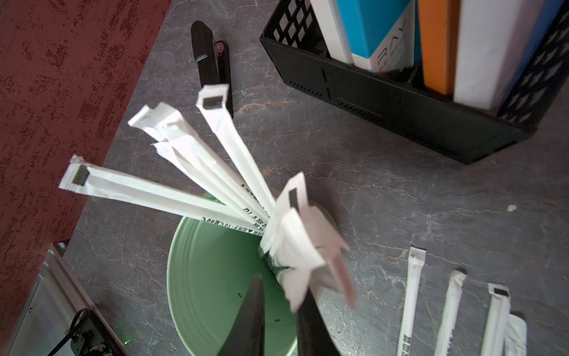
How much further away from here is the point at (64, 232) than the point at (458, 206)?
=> 11.0 inches
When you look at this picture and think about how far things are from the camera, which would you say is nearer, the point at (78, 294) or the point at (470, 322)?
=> the point at (470, 322)
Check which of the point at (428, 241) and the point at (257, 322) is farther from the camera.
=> the point at (428, 241)
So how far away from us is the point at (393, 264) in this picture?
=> 8.7 inches
